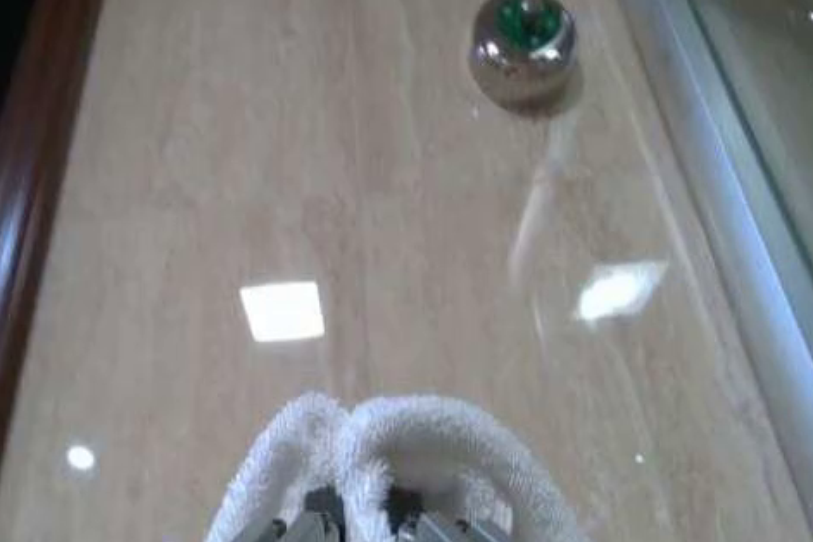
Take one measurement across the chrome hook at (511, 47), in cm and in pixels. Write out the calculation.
Physical size ≈ 7.6 cm
Edge pixels: (470, 47), (575, 47)
Size in the image = 575 − 470 = 105 px
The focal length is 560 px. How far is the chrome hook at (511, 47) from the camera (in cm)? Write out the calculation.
Depth = focal length × physical size ÷ size in the image = 560 × 7.6 ÷ 105 = 40.5 cm
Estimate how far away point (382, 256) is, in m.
0.38
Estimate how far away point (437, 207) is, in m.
0.39
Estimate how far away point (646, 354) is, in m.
0.34
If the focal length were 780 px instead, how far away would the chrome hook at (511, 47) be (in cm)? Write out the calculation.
Depth = focal length × physical size ÷ size in the image = 780 × 7.6 ÷ 105 = 56.5 cm
